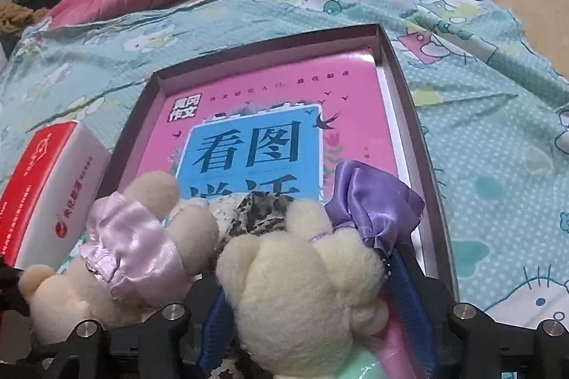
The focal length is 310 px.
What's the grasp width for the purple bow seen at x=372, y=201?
Somewhere near 1.5 in.
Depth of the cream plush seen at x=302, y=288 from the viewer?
The depth is 3.6 in.
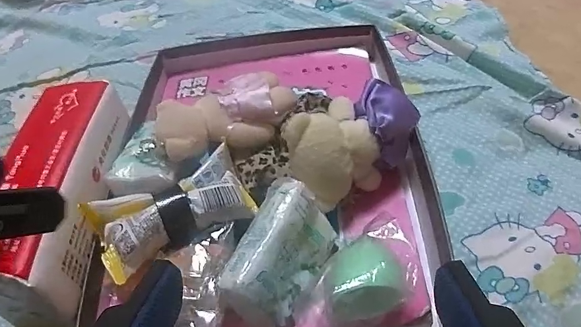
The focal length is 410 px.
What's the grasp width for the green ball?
Somewhere near 1.6 in.
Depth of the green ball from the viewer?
The depth is 7.9 in.
